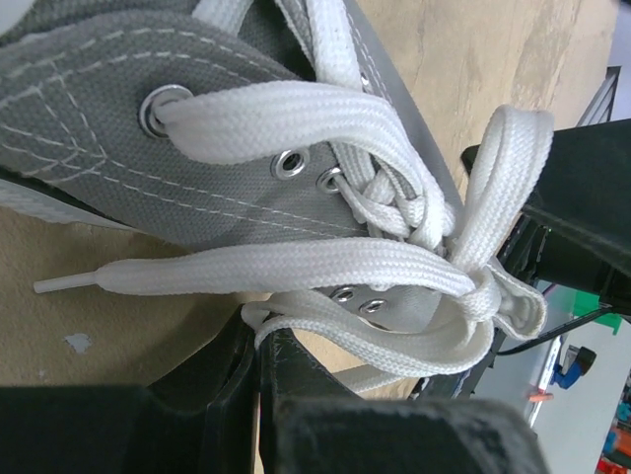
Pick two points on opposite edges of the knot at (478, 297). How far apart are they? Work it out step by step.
Physical size ≈ 1.0 cm
Opposite edges: (460, 307), (498, 287)
Apparent size = √((498 − 460)² + (307 − 287)²) = 43 px
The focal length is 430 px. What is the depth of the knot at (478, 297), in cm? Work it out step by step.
Distance from the camera = focal length × physical size ÷ apparent size = 430 × 1.0 ÷ 43 = 10.0 cm
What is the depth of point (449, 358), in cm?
10.6
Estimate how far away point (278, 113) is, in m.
0.065
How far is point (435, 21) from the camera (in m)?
0.199
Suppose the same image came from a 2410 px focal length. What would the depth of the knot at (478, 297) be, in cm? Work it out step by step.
Distance from the camera = focal length × physical size ÷ apparent size = 2410 × 1.0 ÷ 43 = 56.0 cm
